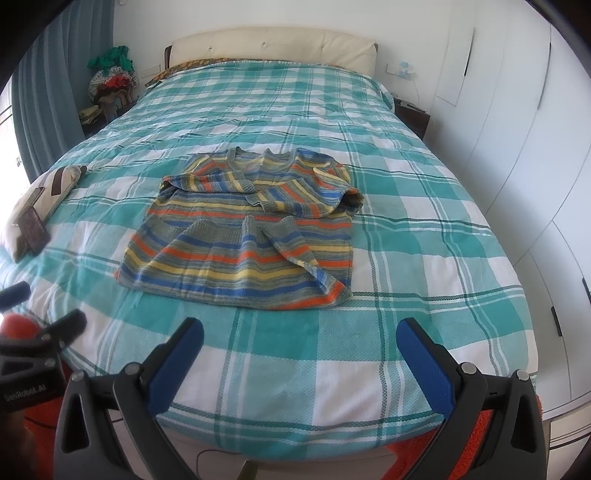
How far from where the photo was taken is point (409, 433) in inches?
6.82

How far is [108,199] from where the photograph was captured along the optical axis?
38.3 centimetres

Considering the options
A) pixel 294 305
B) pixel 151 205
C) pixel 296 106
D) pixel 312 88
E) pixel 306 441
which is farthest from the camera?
pixel 312 88

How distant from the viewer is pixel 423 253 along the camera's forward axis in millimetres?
341

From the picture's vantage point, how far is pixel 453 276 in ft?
1.03

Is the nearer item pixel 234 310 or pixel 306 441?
pixel 306 441

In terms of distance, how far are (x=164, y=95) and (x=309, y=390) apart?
1712mm

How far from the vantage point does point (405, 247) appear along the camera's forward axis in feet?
1.14

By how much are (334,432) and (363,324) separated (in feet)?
0.44

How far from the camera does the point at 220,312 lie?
0.26m

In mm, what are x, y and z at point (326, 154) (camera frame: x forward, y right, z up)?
(531, 71, 253)

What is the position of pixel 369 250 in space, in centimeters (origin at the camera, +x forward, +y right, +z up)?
(33.9, 11.0, 0.7)

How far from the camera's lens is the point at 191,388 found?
190 mm

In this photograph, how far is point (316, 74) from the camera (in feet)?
3.69

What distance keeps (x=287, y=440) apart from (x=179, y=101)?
5.098 feet

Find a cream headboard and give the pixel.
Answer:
[273,46]

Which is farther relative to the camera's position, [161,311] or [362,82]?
[362,82]

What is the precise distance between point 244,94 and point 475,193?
5.029 ft
